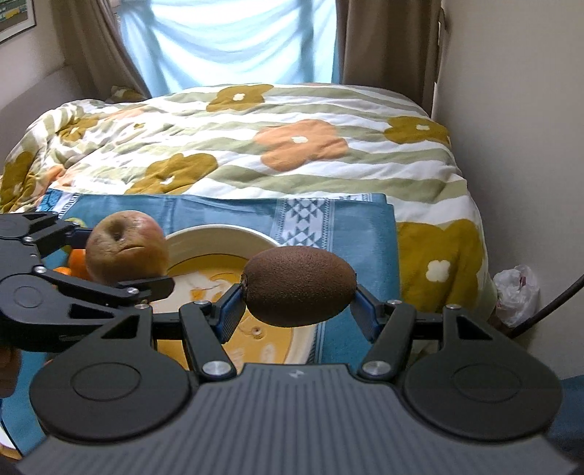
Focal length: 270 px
1. Need the closer of the brown kiwi at (x=299, y=285) and the bowl at (x=218, y=234) to the camera. Answer in JSON.
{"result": "brown kiwi"}
2. Quick one: how much further out is point (x=131, y=91) than point (x=214, y=23) in cm? Roughly is fine. Answer in JSON.
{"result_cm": 22}
3. Is the distance from the camera to point (x=67, y=285) smaller than the distance from the camera to point (x=288, y=55)? Answer in JSON.
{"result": true}
4. Report the depth value at point (x=175, y=186). (Unit: cm) Roughly is fine. Answer in JSON.
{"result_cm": 69}
5. Checking: how far is point (x=183, y=98) from my camera right now in cm? Roughly is fine. Answer in JSON.
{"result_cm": 111}
6. Is the camera more than 30 centimetres away from point (x=411, y=189)? Answer in JSON.
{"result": true}
